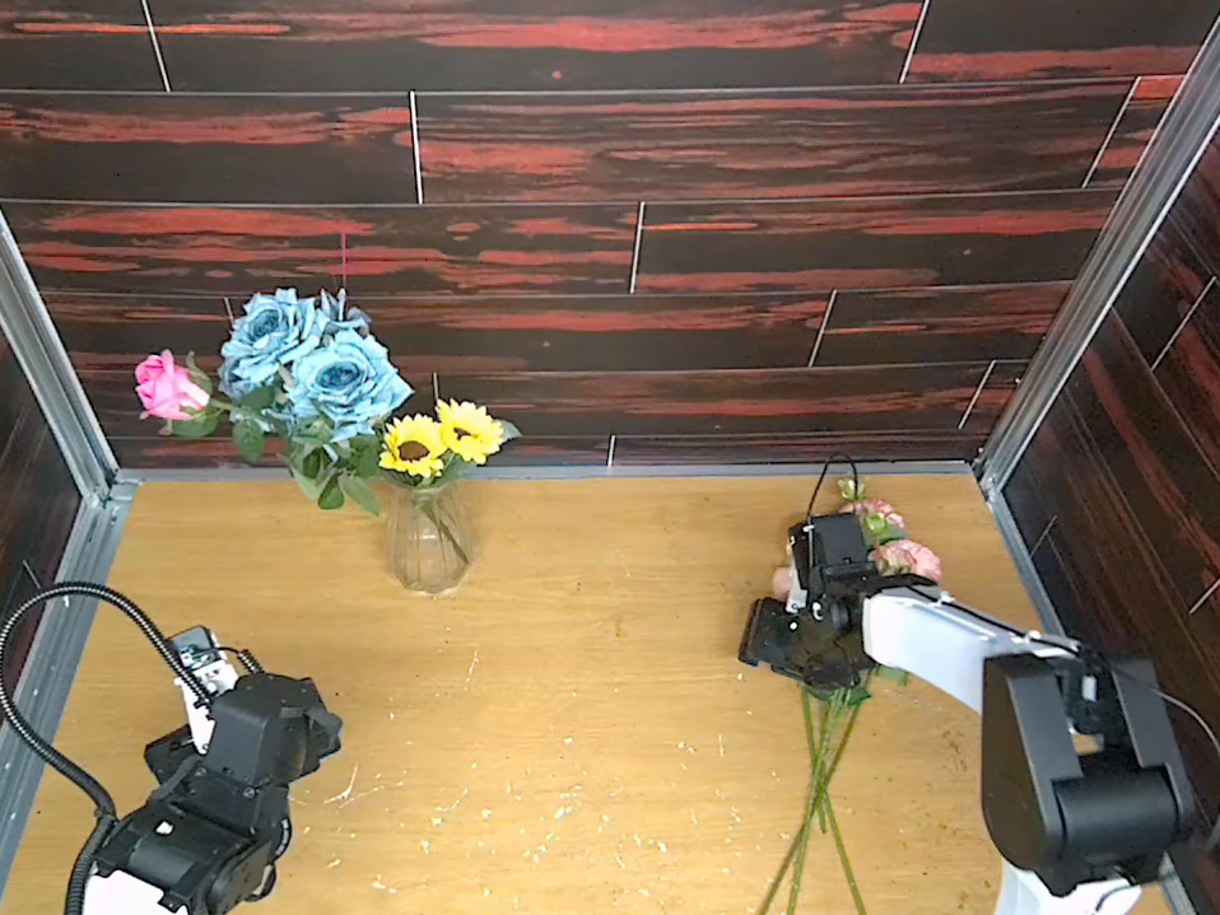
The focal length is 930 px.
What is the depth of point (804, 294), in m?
1.031
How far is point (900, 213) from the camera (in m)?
0.962
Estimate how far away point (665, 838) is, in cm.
91.4
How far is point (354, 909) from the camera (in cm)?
88.1
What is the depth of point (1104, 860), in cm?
53.1
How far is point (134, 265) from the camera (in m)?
1.005
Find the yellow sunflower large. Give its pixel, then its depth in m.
(411, 444), 0.974 m
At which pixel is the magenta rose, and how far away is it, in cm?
(167, 390), 74.4 cm
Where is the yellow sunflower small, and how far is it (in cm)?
(471, 430), 96.0 cm
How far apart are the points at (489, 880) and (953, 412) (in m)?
0.824
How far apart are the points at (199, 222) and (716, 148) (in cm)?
53.0
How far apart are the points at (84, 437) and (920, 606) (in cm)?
98.7
